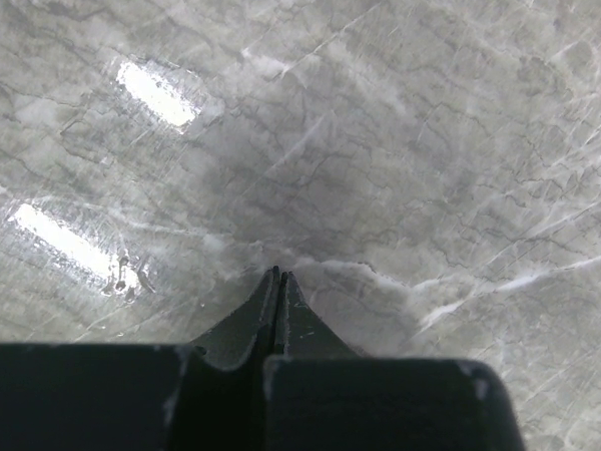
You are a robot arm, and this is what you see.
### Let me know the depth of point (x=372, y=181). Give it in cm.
15

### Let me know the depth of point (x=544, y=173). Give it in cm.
17

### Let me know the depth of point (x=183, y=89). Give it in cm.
14

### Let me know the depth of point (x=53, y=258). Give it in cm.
14

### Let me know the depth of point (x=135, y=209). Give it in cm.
14

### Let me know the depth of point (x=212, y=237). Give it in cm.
15

